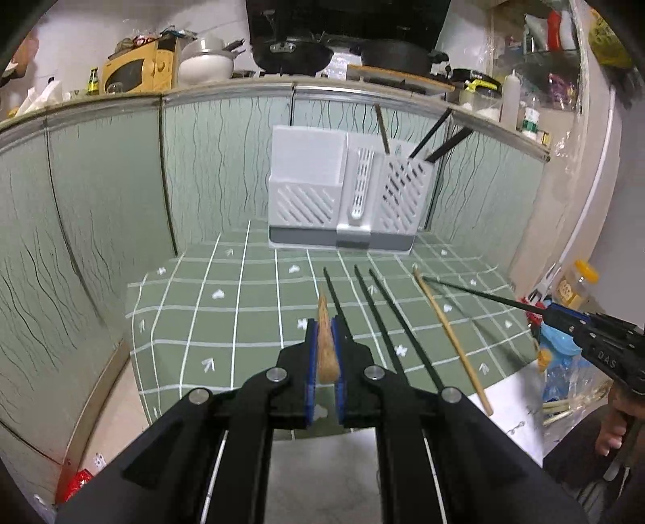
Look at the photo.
Which lies at the greater depth: the spot at pixel (430, 203) or the spot at pixel (358, 207)?
[1] the spot at pixel (358, 207) [2] the spot at pixel (430, 203)
2
How far from the spot at pixel (434, 352) is the spot at pixel (358, 207)?
[1] 9.0 inches [2] 42.1 inches [3] 19.4 inches
1
What's the distance from my viewpoint to the spot at pixel (434, 352)?
[1] 9.6 inches [2] 4.4 inches
1
How much farther from the viewer is the spot at pixel (416, 331) than the spot at pixel (436, 389)?
[1] 1.2 inches [2] 2.4 inches
2
How far off is the spot at pixel (225, 169) from whoever took this picture?
[1] 15.0 inches [2] 27.1 inches
2
please estimate depth for the spot at pixel (386, 96)
[1] 12.0 inches [2] 21.5 inches
2
